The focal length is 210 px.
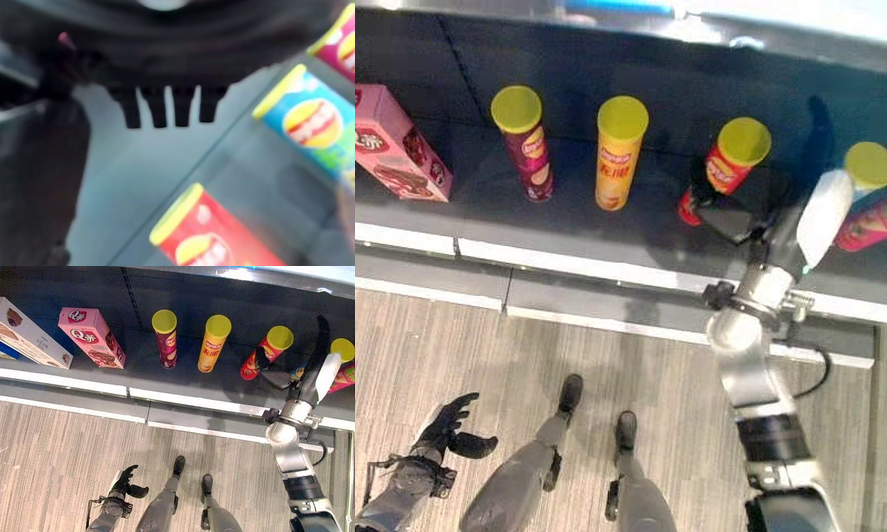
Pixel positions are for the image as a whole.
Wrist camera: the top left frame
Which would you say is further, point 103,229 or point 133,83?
point 103,229

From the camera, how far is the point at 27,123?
0.200 feet

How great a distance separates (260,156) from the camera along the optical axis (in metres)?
0.362

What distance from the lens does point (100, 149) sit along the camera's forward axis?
358mm

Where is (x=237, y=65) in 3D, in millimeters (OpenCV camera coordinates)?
(18, -20, 64)

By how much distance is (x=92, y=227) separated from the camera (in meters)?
0.316

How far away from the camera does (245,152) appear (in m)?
0.364

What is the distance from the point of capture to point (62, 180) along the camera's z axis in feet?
0.269

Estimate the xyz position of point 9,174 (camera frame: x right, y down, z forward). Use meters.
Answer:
(-0.050, 0.012, 0.063)

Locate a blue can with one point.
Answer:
(328, 135)

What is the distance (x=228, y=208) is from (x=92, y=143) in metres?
0.248

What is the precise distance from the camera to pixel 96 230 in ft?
1.032

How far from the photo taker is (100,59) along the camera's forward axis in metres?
0.062

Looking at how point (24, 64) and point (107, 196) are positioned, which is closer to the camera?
point (24, 64)

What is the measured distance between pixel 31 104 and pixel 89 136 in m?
0.028

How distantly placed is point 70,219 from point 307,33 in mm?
117

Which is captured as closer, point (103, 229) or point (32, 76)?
point (32, 76)

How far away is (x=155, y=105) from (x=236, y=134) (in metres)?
0.290
